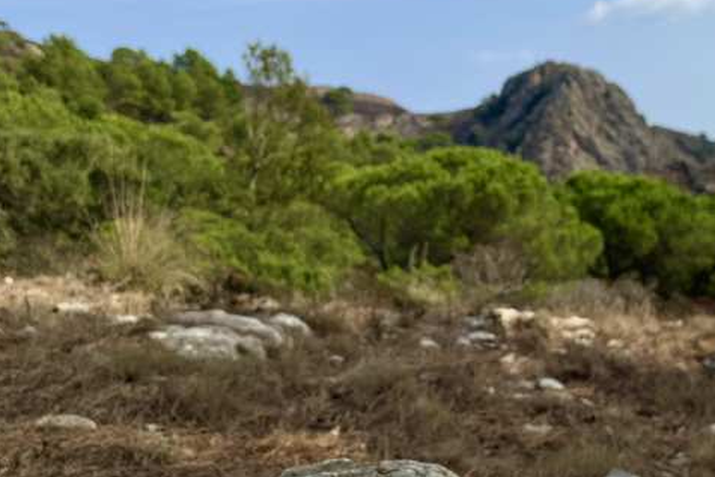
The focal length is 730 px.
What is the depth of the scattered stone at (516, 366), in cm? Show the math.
Edges: (498, 361), (533, 366)
Real span ≈ 22.2 cm
Span in pixels = sqrt((533 - 498)^2 + (366 - 361)^2) = 35 px
Distance from the camera = focal length * real span / span in pixels = 730 * 22.2 / 35 = 463.0 cm
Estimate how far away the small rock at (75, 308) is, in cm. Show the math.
Edges: (52, 307), (92, 307)
Real span ≈ 27.9 cm
Span in pixels = 92 - 52 = 40 px
Distance from the camera = focal length * real span / span in pixels = 730 * 27.9 / 40 = 509.2 cm
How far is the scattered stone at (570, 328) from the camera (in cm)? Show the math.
Edges: (550, 324), (596, 334)
Real span ≈ 37.3 cm
Span in pixels = sqrt((596 - 550)^2 + (334 - 324)^2) = 47 px
Distance from the camera = focal length * real span / span in pixels = 730 * 37.3 / 47 = 579.3 cm
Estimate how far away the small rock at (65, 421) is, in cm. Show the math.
Edges: (34, 422), (97, 425)
Real span ≈ 25.4 cm
Span in pixels = sqrt((97 - 34)^2 + (425 - 422)^2) = 63 px
Distance from the camera = focal length * real span / span in pixels = 730 * 25.4 / 63 = 294.3 cm
